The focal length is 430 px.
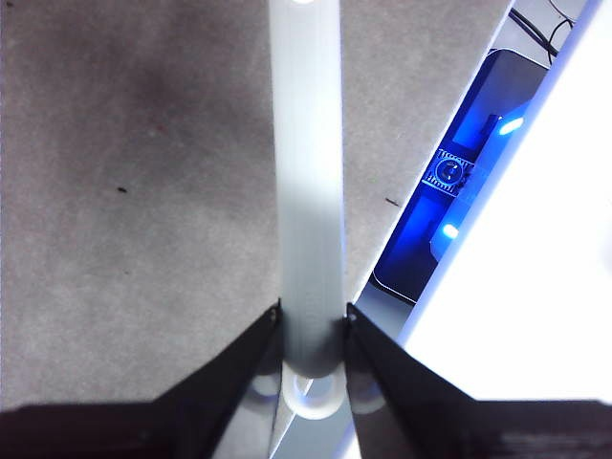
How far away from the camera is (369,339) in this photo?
104 mm

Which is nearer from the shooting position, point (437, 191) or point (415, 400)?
point (415, 400)

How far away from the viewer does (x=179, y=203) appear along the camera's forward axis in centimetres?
25.6

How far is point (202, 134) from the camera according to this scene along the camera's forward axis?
0.823 ft

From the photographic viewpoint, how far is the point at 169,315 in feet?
0.868

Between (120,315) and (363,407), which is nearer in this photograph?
(363,407)

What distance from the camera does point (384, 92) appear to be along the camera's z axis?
244 millimetres

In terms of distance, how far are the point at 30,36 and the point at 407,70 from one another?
21.6 centimetres

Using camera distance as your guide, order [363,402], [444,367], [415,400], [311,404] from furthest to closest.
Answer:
[444,367] → [311,404] → [363,402] → [415,400]

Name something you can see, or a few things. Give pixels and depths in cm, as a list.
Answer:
- grey brush handle (308, 190): 10.9 cm

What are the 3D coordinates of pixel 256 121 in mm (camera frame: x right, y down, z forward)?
(-32, -62, 249)

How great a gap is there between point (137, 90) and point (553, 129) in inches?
9.24

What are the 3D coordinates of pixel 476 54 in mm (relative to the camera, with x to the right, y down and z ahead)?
(90, -96, 239)

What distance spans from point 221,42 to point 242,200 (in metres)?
0.089

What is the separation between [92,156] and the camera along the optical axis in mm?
255

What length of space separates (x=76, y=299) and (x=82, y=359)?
0.038 meters

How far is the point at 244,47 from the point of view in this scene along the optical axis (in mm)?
245

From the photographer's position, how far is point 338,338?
0.389 feet
